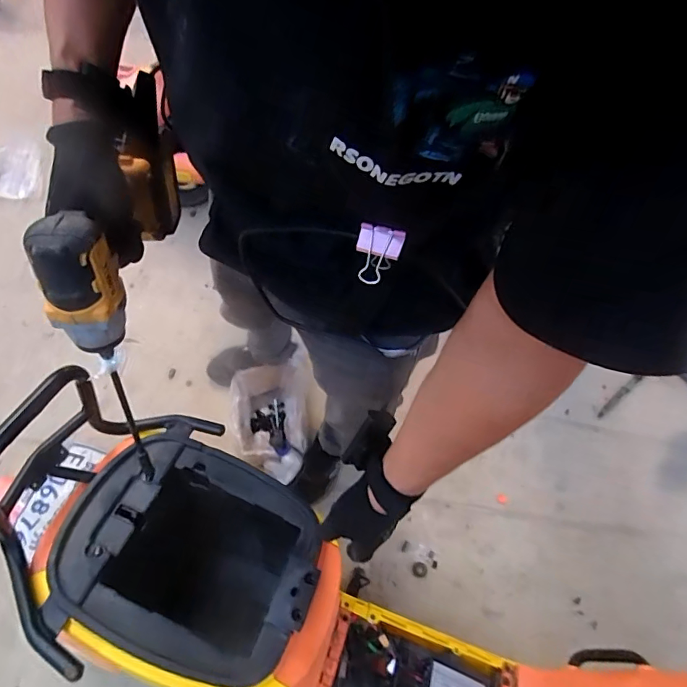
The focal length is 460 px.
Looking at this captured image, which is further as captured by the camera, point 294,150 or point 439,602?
point 439,602

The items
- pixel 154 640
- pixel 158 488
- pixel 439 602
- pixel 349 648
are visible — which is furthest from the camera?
pixel 439 602

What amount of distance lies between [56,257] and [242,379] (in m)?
0.836

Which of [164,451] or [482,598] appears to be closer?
[164,451]

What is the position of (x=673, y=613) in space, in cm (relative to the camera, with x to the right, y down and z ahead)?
(76.0, 63.3, 114.3)

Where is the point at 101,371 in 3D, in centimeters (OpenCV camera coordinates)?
(-25.1, 3.0, 44.8)

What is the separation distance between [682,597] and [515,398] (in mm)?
1228

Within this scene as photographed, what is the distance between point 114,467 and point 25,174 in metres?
1.469

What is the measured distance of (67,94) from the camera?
1.177 feet

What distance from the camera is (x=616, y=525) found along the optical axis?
124.1cm

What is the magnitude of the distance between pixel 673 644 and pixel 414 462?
1.118m

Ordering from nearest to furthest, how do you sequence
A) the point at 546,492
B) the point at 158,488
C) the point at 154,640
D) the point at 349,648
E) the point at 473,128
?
the point at 473,128 → the point at 154,640 → the point at 158,488 → the point at 349,648 → the point at 546,492

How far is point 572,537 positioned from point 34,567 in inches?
47.18

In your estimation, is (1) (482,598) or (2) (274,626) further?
(1) (482,598)

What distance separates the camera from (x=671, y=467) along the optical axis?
1.318m

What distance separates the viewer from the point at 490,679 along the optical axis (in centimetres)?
83.0

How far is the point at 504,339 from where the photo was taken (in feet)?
1.008

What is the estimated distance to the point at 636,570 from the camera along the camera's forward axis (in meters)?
1.186

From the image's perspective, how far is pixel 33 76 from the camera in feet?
6.013

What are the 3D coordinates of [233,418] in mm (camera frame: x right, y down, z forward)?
(-274, 186, 1093)

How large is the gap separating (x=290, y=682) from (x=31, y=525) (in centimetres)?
42.4

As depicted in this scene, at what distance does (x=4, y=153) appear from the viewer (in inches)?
58.80

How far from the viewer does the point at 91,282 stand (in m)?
0.355
